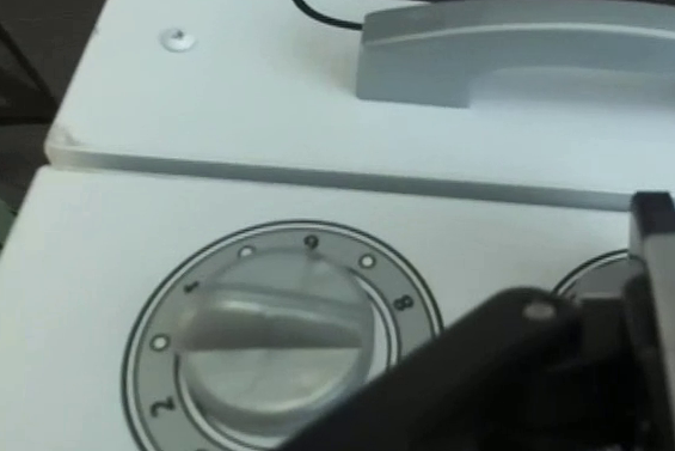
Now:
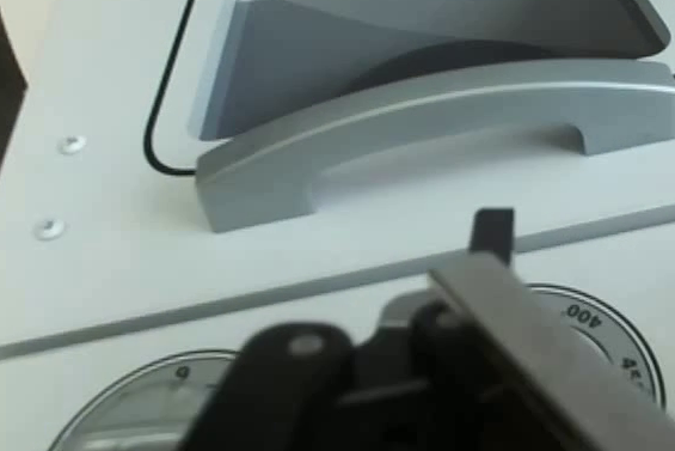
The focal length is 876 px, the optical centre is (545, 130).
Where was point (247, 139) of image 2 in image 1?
[434, 12]
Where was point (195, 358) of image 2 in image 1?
[325, 229]
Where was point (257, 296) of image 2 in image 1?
[396, 181]
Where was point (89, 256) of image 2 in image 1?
[218, 83]
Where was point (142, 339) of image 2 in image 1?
[271, 192]
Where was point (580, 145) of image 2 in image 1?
out of view
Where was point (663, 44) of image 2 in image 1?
out of view
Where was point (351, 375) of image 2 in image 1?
on the gripper
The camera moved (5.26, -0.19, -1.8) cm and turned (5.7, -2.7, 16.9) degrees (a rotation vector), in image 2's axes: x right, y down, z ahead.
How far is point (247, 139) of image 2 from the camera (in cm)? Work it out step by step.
In image 1: (434, 12)
Lens distortion: small
Without the rotation = (434, 12) rotated by (-5.7, 2.7, -16.9) degrees = (459, 130)
Disparity in x = 459 - 247 = 212 px
Pixels from centre = 459 - 545 = -86 px
Depth = (focal length * move right - pixels from centre * move ahead) / disparity = (876 * 5.26 - (-86) * (-1.8)) / 212 = (4607.76 - 154.8) / 212 = 4452.96 / 212 = 21.0 cm
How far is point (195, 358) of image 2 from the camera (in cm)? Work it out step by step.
In image 1: (325, 229)
Lens distortion: small
Without the rotation = (325, 229) rotated by (-5.7, 2.7, -16.9) degrees = (415, 371)
Disparity in x = 415 - 195 = 220 px
Pixels from centre = 415 - 545 = -130 px
Depth = (focal length * move right - pixels from centre * move ahead) / disparity = (876 * 5.26 - (-130) * (-1.8)) / 220 = (4607.76 - 234) / 220 = 4373.76 / 220 = 19.9 cm
